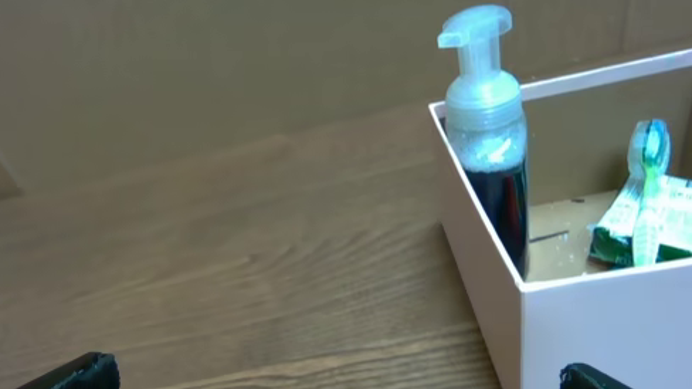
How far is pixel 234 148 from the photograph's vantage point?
0.594 metres

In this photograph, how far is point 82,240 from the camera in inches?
18.77

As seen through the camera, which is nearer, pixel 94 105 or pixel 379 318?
pixel 379 318

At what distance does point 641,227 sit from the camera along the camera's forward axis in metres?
0.278

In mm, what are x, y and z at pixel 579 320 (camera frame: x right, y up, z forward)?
(89, -48, 175)

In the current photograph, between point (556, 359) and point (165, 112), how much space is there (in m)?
0.529

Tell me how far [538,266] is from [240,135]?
415 mm

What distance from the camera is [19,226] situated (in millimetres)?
540

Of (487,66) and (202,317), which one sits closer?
(487,66)

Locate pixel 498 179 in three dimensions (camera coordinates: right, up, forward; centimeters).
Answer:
(8.5, 0.8, 25.9)

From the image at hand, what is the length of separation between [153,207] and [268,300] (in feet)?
0.772

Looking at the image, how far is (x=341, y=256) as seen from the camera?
0.367m

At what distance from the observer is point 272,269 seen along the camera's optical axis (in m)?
0.371

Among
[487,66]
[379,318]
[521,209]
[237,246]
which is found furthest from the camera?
[237,246]

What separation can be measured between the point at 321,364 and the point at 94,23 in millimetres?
461

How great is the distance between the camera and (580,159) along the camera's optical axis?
348mm

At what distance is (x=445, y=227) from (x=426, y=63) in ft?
0.973

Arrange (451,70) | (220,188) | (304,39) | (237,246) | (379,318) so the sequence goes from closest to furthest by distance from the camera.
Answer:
(379,318) < (237,246) < (220,188) < (304,39) < (451,70)

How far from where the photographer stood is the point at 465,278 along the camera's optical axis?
0.978ft

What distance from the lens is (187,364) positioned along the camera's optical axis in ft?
0.993

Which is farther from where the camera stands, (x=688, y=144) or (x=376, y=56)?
(x=376, y=56)

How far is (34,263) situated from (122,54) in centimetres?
25.2

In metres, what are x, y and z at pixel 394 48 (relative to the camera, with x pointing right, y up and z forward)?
(0.059, 0.174, 0.565)
